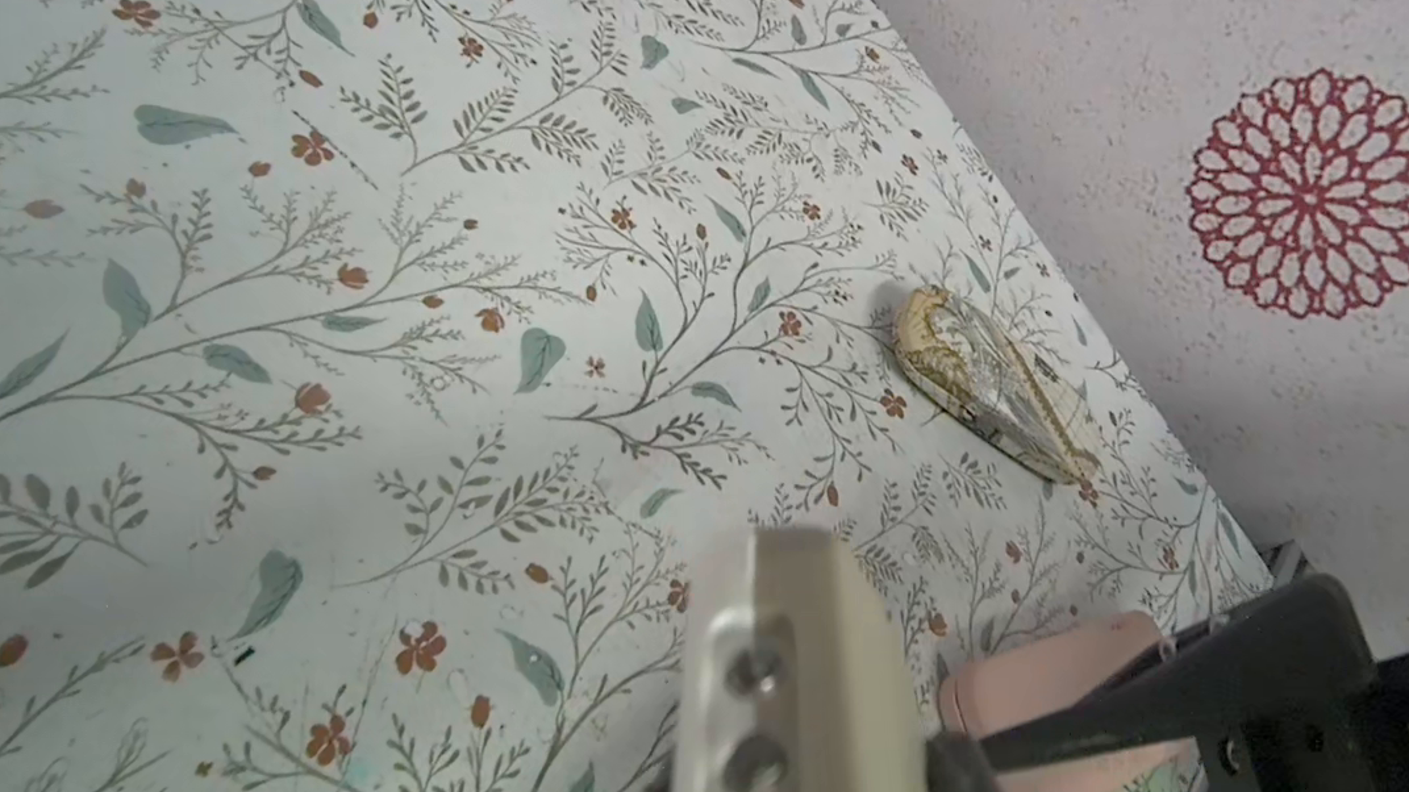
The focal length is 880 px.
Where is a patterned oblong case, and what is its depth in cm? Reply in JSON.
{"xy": [970, 367], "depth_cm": 51.9}
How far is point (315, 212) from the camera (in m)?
0.362
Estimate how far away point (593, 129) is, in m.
0.481
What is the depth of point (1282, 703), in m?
0.171
